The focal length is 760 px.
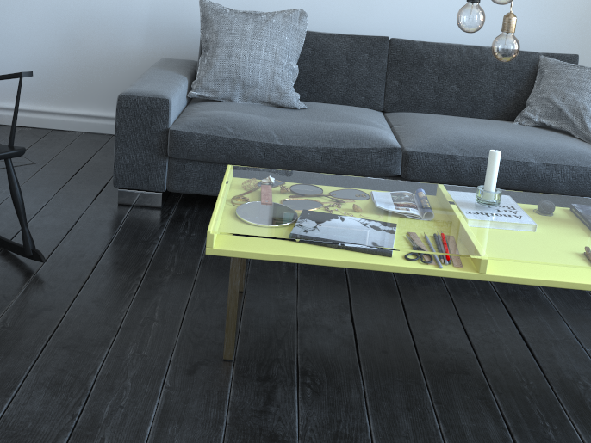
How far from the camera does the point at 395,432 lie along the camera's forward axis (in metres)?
1.92

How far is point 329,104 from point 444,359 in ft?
5.67

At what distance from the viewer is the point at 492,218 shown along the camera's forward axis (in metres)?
11.2

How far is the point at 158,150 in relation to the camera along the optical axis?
3.08 m

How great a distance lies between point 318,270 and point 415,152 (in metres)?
0.68

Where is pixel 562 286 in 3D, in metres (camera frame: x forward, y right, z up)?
(1.98, 0.67, -0.16)

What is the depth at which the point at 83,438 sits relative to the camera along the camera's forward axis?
177 centimetres

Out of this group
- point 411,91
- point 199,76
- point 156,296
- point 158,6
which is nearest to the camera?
point 156,296

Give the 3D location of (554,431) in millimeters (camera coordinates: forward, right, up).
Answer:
(2003, 640, -513)

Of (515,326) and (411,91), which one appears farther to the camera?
(411,91)

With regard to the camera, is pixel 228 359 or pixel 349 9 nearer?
pixel 228 359

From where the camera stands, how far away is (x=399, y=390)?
2.10m

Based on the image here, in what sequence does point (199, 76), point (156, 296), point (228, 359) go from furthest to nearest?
point (199, 76), point (156, 296), point (228, 359)

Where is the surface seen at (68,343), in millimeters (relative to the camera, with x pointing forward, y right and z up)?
(2131, -627, -334)

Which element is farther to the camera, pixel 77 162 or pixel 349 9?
pixel 349 9

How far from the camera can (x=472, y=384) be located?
2163 mm

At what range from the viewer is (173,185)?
314 cm

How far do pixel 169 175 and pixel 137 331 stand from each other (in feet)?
3.39

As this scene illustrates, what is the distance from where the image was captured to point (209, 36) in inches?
137

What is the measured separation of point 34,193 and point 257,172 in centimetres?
906

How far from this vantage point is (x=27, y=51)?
4079mm

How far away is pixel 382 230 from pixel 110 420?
9.60m

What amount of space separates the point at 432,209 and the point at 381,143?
28.1 ft
